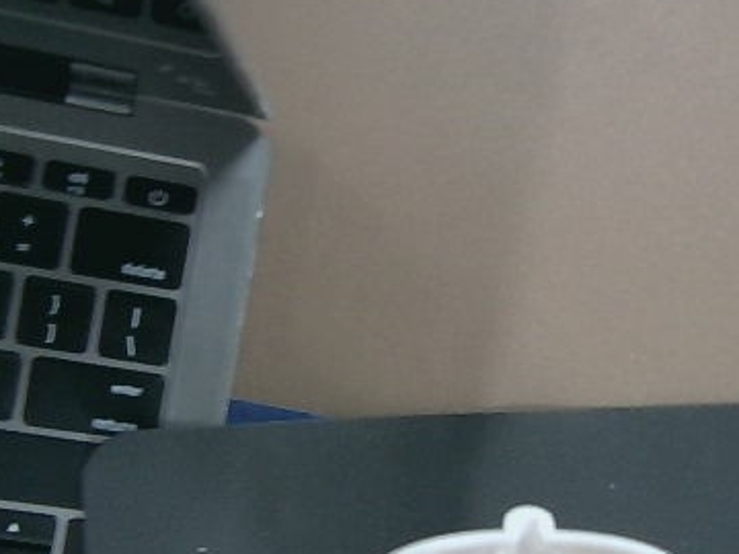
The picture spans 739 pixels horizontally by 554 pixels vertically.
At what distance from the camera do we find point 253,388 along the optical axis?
258 millimetres

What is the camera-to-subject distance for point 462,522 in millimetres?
253

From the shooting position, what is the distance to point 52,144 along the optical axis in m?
0.254

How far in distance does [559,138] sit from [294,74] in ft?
0.241

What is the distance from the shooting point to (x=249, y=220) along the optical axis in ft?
0.835

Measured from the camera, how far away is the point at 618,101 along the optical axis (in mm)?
263

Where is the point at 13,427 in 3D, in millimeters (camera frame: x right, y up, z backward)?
(-91, -39, -251)

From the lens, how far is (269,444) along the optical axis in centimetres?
25.2

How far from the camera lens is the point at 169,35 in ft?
0.842

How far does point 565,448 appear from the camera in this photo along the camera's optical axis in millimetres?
255

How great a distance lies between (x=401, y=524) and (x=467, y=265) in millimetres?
73

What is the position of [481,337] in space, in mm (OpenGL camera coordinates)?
(31, -17, -261)

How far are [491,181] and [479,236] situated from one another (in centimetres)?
1.5

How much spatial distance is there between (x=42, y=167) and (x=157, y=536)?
99 mm

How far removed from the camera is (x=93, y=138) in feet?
0.835

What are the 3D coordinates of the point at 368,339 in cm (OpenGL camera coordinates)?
(0.0, -1.7, -26.0)

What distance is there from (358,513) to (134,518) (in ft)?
0.190

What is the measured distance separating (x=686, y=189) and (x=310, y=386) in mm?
118
